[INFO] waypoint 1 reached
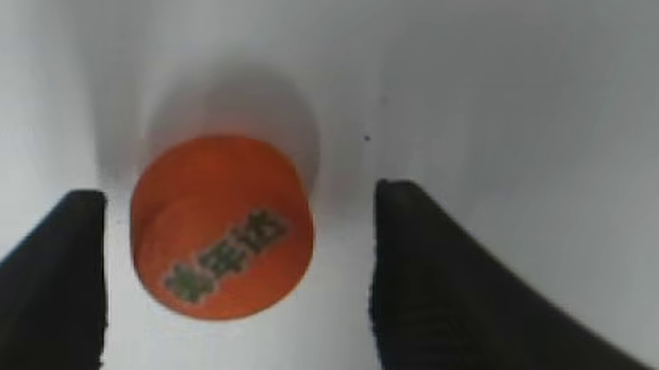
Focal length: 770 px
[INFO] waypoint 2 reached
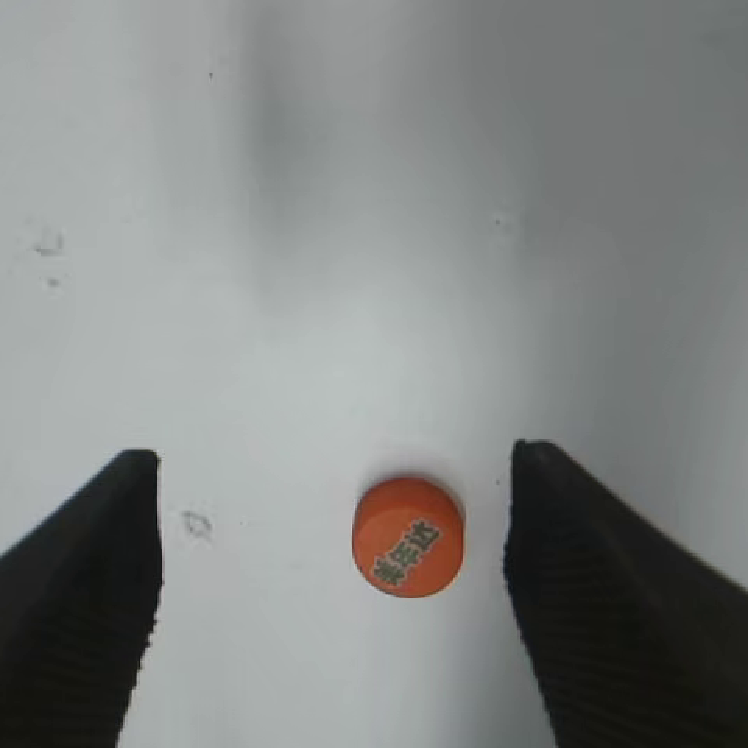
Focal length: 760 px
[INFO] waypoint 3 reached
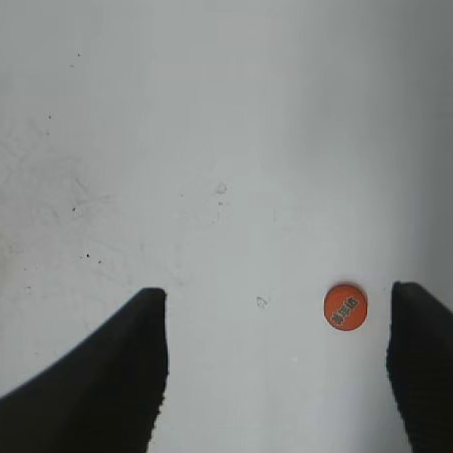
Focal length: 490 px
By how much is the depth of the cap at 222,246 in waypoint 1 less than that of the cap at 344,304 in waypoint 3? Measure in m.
0.22 m.
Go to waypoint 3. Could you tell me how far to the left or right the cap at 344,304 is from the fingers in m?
Right: 0.05 m.
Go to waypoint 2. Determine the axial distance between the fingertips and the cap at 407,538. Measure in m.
0.06 m.
